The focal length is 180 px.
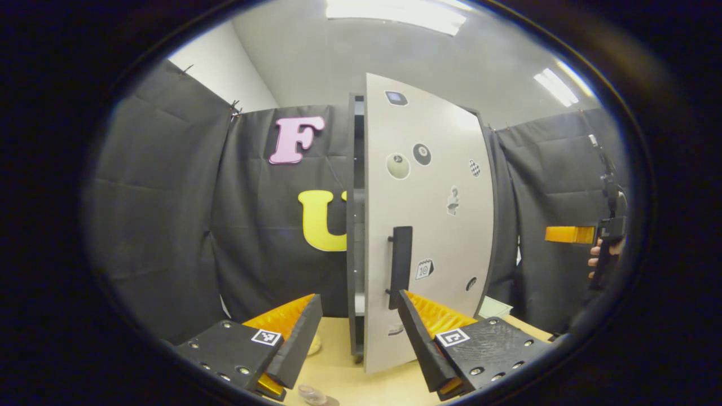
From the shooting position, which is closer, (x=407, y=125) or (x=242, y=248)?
(x=407, y=125)

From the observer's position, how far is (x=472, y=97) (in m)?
1.554

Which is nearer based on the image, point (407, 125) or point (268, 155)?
point (407, 125)

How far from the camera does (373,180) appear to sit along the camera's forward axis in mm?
295

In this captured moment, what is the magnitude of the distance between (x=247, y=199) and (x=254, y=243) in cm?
23.4

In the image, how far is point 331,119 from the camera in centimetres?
87.0

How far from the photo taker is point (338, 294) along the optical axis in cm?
72.2

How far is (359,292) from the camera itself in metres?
0.349

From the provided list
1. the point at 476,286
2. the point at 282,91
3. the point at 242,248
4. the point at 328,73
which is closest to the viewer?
the point at 476,286

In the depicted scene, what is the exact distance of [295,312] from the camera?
103mm

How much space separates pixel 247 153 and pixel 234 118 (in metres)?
0.363

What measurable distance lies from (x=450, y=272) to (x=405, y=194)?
226 mm

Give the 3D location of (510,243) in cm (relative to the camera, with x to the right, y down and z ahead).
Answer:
(94.1, 26.8, 80.2)

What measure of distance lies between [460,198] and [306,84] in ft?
7.781

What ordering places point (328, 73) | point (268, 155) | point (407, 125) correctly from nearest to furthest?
point (407, 125)
point (268, 155)
point (328, 73)

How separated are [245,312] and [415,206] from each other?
3.269ft

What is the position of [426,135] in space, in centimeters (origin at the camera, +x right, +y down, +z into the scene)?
(13.8, -16.6, 32.8)

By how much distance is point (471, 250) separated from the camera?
0.354m

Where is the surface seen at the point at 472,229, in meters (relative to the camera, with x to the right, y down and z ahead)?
(0.264, 0.063, 0.356)

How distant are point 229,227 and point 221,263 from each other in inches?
8.59

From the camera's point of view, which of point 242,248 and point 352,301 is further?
point 242,248

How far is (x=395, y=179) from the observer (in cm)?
30.6

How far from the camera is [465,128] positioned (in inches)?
14.30
